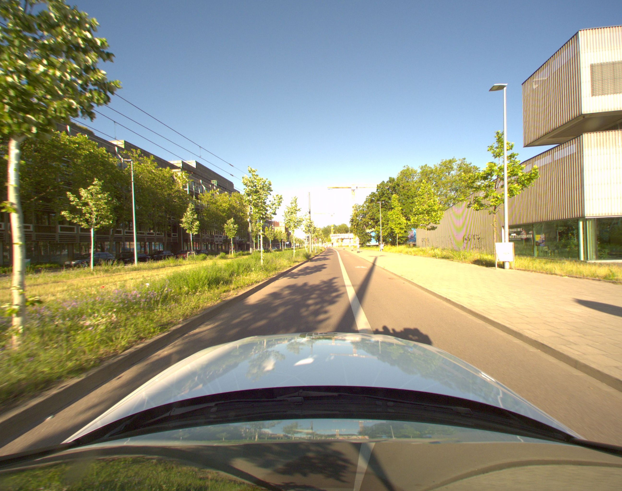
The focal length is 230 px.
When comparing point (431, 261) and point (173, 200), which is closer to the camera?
point (431, 261)

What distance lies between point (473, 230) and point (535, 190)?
9.57m

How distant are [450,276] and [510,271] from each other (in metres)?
2.87

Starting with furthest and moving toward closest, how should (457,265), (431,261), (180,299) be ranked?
(431,261)
(457,265)
(180,299)

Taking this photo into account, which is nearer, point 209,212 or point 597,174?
point 597,174

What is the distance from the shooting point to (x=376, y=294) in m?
7.15

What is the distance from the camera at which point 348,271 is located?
1336 centimetres

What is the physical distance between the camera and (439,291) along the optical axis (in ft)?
23.3

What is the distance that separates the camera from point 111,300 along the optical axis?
458cm

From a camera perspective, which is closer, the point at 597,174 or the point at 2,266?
the point at 597,174

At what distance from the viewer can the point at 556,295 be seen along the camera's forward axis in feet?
19.1

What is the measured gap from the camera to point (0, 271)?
2244 centimetres

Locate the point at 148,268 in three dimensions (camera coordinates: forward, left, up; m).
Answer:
(15.84, 11.35, -1.63)

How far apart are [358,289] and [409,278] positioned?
2.89 m

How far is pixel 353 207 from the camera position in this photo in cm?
7259

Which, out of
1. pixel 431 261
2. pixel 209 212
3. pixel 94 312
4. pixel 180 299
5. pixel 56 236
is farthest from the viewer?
pixel 209 212

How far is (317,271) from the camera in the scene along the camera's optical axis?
13.6 meters

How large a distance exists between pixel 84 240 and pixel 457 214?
54797 mm

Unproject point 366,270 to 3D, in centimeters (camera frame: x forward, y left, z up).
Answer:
(1406, -308, -155)

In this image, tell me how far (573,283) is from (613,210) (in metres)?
11.9

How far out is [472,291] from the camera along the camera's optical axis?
6.70 m

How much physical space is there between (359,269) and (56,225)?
4322 cm

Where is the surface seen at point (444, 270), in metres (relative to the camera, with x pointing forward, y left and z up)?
(11.53, -6.41, -1.28)
